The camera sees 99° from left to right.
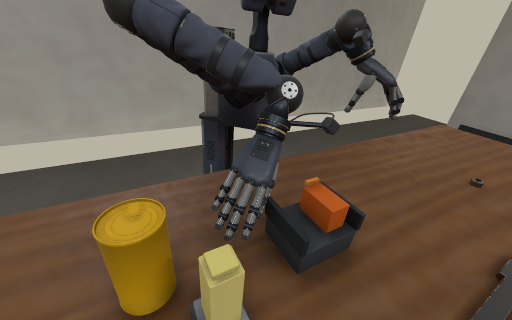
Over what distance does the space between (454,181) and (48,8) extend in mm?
3245

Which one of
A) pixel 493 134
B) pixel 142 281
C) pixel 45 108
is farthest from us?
pixel 493 134

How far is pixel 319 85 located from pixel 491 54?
269.3 cm

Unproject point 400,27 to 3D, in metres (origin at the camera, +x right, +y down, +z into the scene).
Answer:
(2.931, -2.687, 4.456)

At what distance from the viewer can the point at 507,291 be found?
33.1 cm

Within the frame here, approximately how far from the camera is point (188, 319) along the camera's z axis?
0.908 ft

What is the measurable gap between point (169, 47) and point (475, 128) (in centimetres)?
531.8

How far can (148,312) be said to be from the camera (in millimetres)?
277

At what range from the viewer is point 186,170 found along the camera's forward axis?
7.268 ft

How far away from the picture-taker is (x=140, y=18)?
358mm

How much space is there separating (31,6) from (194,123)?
6.225ft

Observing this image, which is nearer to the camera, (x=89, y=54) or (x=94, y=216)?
(x=94, y=216)

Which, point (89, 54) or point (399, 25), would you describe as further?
point (399, 25)

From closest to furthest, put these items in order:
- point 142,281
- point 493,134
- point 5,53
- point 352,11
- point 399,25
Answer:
point 142,281 < point 352,11 < point 5,53 < point 493,134 < point 399,25

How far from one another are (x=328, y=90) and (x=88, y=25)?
12.232ft

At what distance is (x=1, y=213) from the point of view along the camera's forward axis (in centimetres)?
154.4

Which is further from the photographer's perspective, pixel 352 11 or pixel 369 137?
pixel 369 137

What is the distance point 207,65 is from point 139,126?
293.4 centimetres

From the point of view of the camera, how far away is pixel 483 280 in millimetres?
360

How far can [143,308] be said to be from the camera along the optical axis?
271 mm

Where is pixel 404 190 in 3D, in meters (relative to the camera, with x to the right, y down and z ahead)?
(0.389, 0.080, 0.576)

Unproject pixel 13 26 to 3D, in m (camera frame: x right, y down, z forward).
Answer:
(-2.209, -1.216, 2.002)

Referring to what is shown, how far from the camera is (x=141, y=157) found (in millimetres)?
2367
